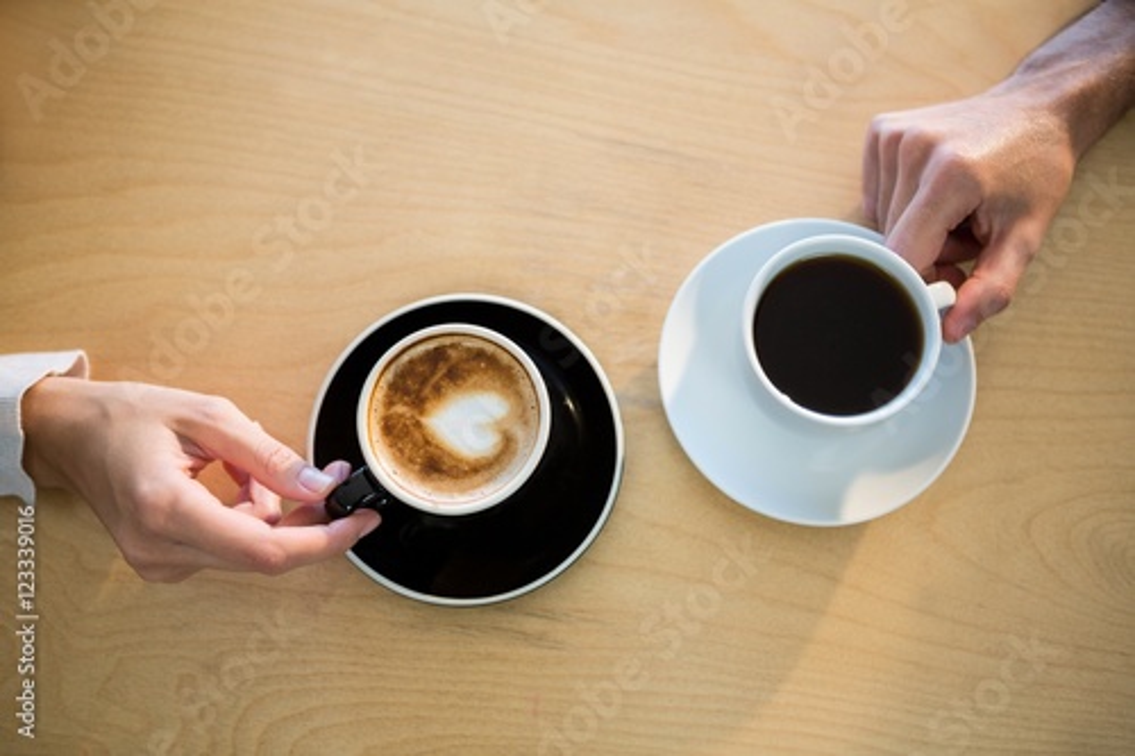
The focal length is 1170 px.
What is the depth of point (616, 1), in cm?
63.3
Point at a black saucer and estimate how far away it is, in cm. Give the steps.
Pixel: (523, 516)
Edge pixels: (473, 605), (502, 298)
Size in the image = sqrt((502 - 473)^2 + (605 - 298)^2) = 308 px
Real size ≈ 15.3 cm
Distance = focal length * real size / size in the image = 1170 * 15.3 / 308 = 58.1 cm
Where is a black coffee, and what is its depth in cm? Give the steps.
Pixel: (838, 334)
Edge pixels: (761, 300), (913, 371)
Size in the image = sqrt((913 - 761)^2 + (371 - 300)^2) = 168 px
Real size ≈ 7.9 cm
Distance = focal length * real size / size in the image = 1170 * 7.9 / 168 = 55.0 cm
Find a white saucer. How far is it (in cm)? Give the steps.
Pixel: (770, 430)
Edge pixels: (668, 316), (920, 491)
Size in the image = sqrt((920 - 668)^2 + (491 - 316)^2) = 307 px
Real size ≈ 15.2 cm
Distance = focal length * real size / size in the image = 1170 * 15.2 / 307 = 57.9 cm
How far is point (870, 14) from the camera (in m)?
0.63
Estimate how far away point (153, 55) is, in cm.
63.8
